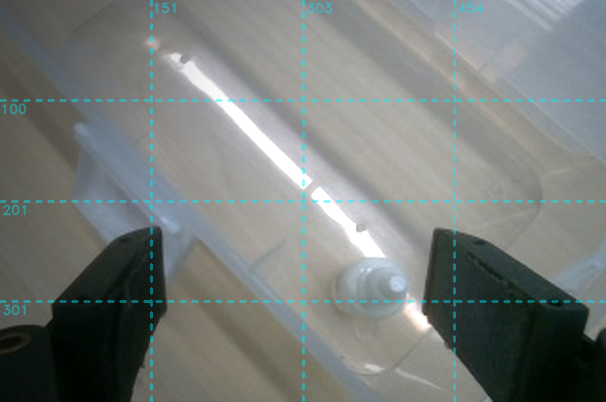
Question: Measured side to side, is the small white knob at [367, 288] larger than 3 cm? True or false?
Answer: true

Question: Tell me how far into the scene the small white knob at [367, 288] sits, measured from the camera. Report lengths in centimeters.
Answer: roughly 24.8 cm

